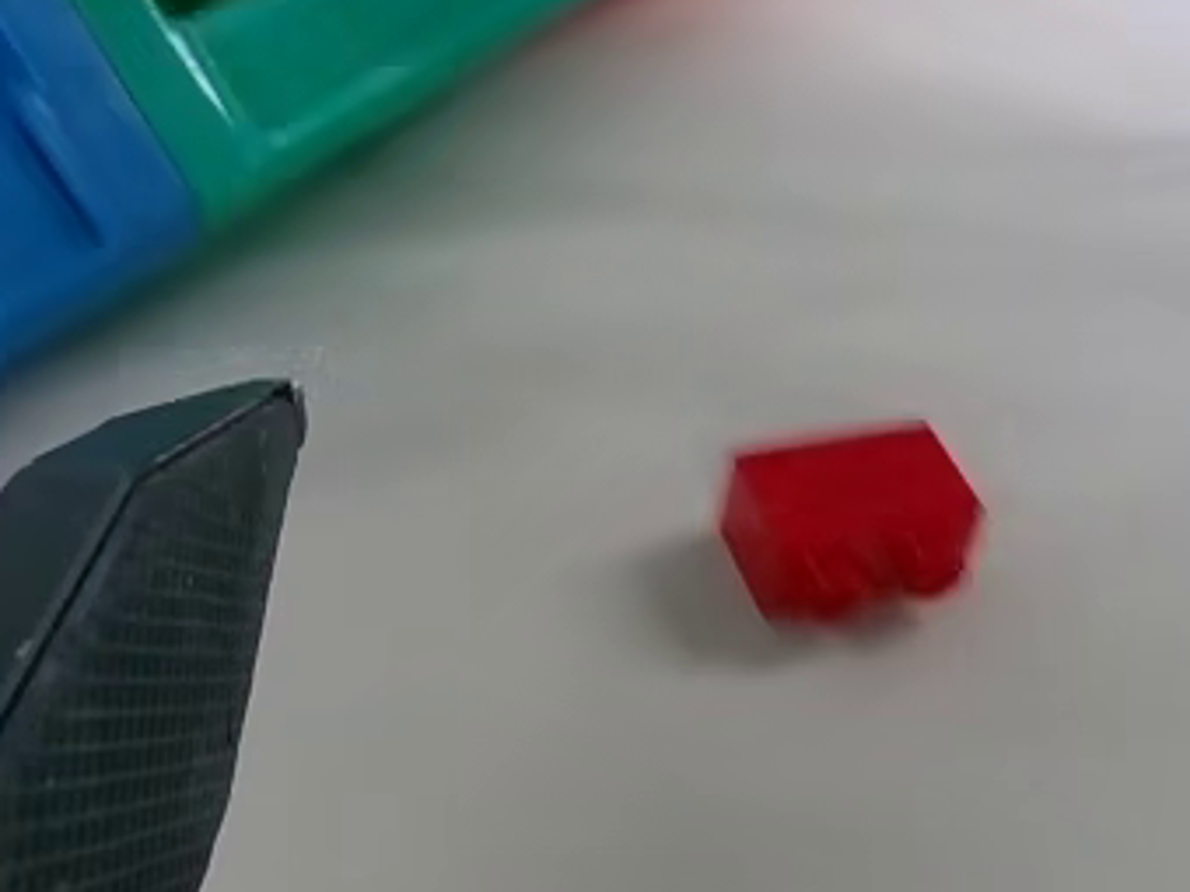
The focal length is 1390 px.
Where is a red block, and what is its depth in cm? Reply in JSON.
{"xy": [838, 522], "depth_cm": 18.9}
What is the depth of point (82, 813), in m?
0.065
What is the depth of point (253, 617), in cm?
9.1
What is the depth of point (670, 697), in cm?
17.5
